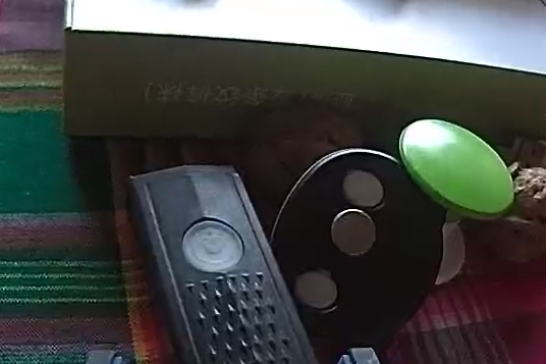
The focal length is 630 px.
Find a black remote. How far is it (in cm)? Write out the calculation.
Pixel: (231, 299)
Endpoints: (168, 323), (288, 291)
Size in pixels = √((288 − 168)² + (323 − 291)²) = 124 px
Real size ≈ 2.5 cm
Depth = focal length × real size ÷ size in pixels = 630 × 2.5 ÷ 124 = 12.7 cm
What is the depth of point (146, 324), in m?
0.14
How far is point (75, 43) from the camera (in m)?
0.14
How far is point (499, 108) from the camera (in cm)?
18.4
